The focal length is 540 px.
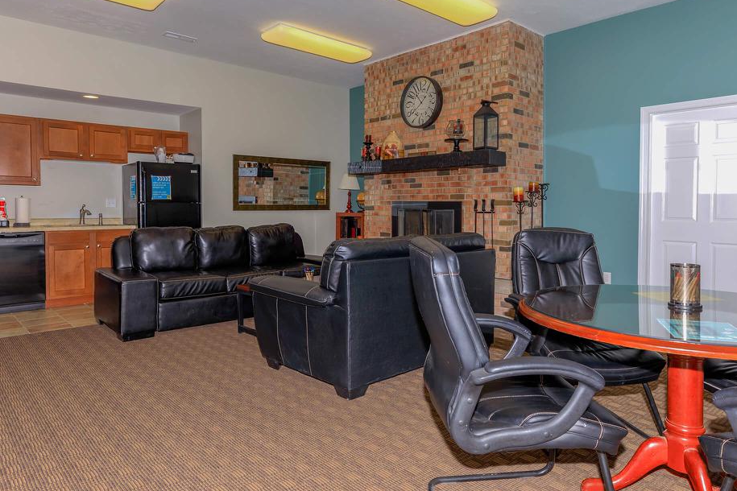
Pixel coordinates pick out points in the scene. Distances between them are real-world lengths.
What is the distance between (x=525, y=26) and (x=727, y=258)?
2.88 m

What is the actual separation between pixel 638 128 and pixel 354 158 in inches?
170

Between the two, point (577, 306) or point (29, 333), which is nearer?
point (577, 306)

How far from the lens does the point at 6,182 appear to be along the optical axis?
5774 mm

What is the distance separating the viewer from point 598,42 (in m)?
5.45

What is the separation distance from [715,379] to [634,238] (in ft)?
10.8

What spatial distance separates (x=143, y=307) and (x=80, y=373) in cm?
98

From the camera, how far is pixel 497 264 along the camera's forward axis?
5.71 m

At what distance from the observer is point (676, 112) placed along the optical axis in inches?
194

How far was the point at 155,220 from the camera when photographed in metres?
6.34

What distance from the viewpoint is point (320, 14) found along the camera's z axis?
529 centimetres

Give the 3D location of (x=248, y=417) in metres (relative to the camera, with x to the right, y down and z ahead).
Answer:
(-0.63, 0.90, 2.79)

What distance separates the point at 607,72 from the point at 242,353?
4.28m

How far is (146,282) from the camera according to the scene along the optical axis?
4464 millimetres

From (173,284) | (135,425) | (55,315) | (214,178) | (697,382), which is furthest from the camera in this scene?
(214,178)

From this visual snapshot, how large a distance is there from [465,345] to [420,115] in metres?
5.14

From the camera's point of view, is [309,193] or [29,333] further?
[309,193]

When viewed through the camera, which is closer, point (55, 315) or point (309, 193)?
point (55, 315)

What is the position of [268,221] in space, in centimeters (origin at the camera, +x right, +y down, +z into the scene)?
(-142, -33, 772)

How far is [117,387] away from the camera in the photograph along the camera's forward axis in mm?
3238

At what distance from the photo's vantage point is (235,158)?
7.20 m

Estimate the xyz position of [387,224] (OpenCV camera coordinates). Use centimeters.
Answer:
(23, -25, 681)

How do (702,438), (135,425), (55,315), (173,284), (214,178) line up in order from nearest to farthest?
(702,438), (135,425), (173,284), (55,315), (214,178)
